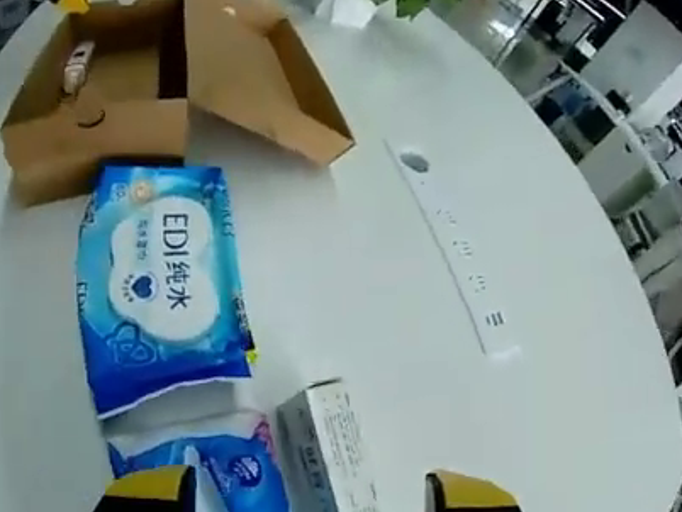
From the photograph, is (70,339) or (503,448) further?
(503,448)

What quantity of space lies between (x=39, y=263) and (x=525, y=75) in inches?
208.65

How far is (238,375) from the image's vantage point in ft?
0.633

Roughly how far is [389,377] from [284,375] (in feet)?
0.278

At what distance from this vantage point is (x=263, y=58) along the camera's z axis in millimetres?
403

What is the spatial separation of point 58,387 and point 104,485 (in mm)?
73

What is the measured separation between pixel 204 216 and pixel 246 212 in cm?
5.7

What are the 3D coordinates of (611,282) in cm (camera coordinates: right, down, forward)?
(51.9, 2.9, 54.4)

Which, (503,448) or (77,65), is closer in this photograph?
(503,448)

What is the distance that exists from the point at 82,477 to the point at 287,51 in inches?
19.93

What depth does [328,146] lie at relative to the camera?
1.051ft

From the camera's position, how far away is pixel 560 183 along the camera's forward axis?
0.642 meters

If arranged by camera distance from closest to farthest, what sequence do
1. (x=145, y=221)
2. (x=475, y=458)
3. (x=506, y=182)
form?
1. (x=145, y=221)
2. (x=475, y=458)
3. (x=506, y=182)

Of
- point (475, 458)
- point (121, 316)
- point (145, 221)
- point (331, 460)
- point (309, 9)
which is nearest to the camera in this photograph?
point (331, 460)

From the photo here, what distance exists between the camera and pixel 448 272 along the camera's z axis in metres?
0.358

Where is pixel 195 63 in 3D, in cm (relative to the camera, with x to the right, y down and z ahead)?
(-11.9, -17.2, 26.1)

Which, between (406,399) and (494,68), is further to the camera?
(494,68)

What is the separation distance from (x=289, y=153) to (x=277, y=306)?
6.81 inches

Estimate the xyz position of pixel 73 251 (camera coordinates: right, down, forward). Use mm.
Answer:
(-207, -11, 225)

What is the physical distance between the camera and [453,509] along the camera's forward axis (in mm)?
73

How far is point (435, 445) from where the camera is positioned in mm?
252

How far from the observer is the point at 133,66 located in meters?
0.361

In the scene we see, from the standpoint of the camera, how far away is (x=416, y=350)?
0.293m
